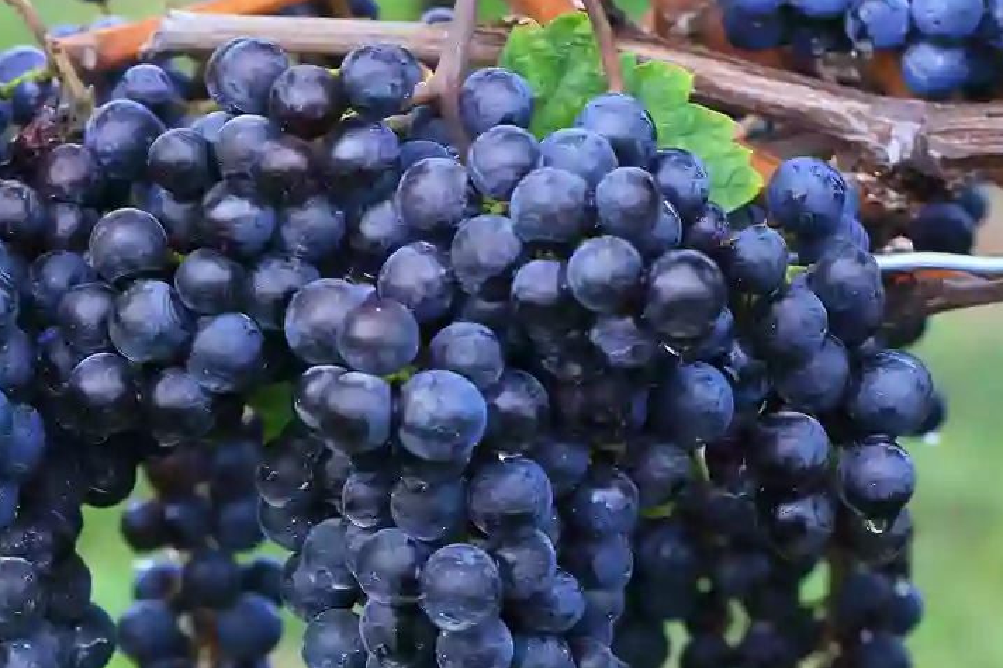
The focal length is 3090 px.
**What is the depth value of the green grape leaf near <649, 83>?
A) 0.613 meters
B) 1.287 meters
C) 1.866 meters
D) 0.888 meters**
A

**Please report the distance between the lens and the grape cluster near <483, 509>.
A) 0.382 meters
B) 0.571 meters
C) 0.853 meters
D) 1.275 meters**
B

**From this vantage point, how far off is point <591, 536>?
A) 0.309 meters
B) 0.595 meters
C) 0.160 meters**
B

**Tell me how far into the scene point <135, 380> sits, measured from the camera.
A) 0.910 meters
B) 0.594 meters**
B

